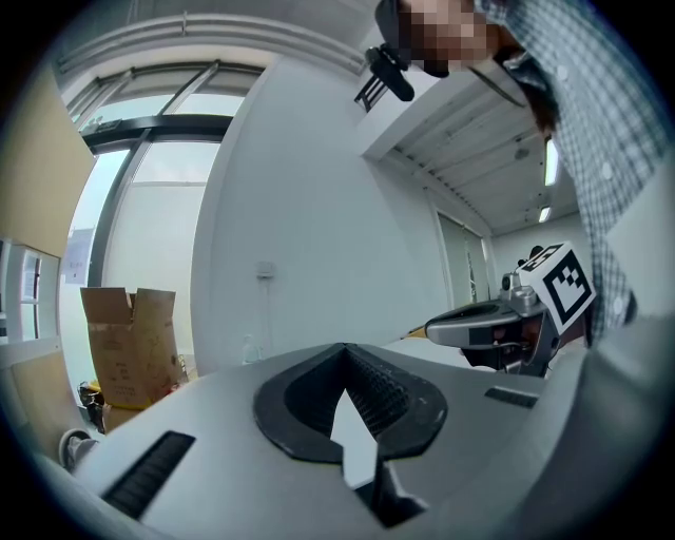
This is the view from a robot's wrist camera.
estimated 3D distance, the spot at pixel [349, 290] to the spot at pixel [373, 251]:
36.8 cm
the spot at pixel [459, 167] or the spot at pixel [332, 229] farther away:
The spot at pixel [459, 167]
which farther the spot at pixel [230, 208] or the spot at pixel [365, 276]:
The spot at pixel [365, 276]
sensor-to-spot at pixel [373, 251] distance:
116.9 cm
